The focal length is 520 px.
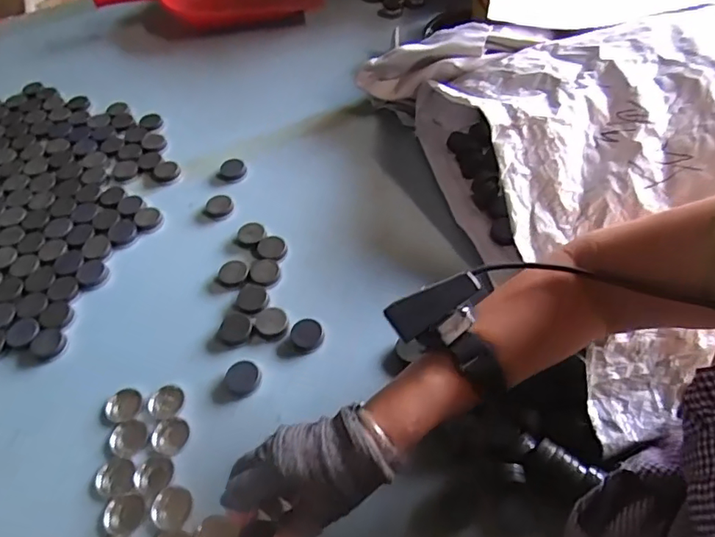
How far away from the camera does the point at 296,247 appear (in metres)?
0.61

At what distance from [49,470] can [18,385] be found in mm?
105

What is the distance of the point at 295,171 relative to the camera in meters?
0.67

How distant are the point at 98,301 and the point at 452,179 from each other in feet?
1.46

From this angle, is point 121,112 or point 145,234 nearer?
point 145,234

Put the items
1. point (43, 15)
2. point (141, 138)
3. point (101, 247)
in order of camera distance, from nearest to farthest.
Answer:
point (101, 247) → point (141, 138) → point (43, 15)

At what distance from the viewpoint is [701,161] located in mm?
500

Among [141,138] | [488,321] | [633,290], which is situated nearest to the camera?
[633,290]

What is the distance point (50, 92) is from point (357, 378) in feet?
2.28

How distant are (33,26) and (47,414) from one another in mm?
887

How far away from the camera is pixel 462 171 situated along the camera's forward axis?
0.66m

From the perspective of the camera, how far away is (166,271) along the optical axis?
60.9 centimetres

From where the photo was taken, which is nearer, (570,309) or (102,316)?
(570,309)

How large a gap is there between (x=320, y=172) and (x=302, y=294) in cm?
18.8

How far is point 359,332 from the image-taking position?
52.7 cm

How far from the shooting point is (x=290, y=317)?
1.780ft

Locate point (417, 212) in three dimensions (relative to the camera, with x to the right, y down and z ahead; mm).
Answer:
(72, -67, 623)

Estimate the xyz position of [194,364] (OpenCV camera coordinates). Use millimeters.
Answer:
(-167, 98, 527)

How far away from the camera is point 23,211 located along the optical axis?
2.187ft

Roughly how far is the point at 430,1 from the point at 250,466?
84.6 centimetres

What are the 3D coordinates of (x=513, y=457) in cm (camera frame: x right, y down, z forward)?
(12.8, 15.5, 42.5)

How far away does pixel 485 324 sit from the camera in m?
0.38
